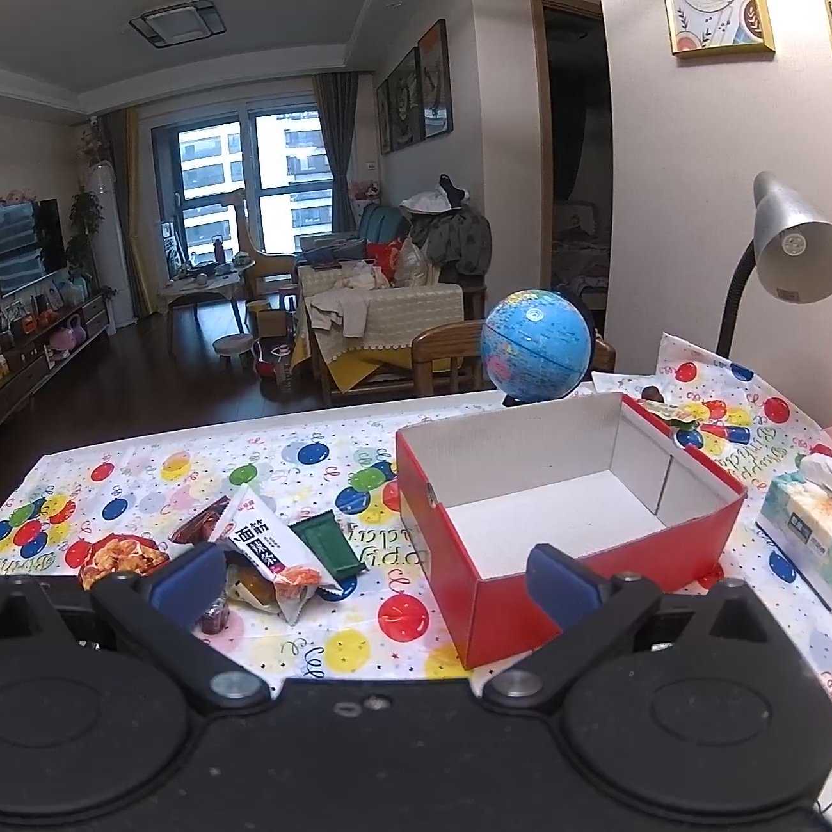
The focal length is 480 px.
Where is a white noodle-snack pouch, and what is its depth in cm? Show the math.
Location: (251, 527)
Opposite edges: (228, 510), (310, 598)
Span in pixels = sqrt((310 - 228)^2 + (598 - 510)^2) = 120 px
Actual span ≈ 11.0 cm
Distance = focal length * actual span / span in pixels = 480 * 11.0 / 120 = 44.0 cm
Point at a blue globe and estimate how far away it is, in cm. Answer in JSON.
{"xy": [536, 339], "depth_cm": 50.9}
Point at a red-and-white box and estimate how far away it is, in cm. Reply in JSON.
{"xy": [592, 478], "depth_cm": 55.2}
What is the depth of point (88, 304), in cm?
354.9
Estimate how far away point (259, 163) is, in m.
4.265
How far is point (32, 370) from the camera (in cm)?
264.7
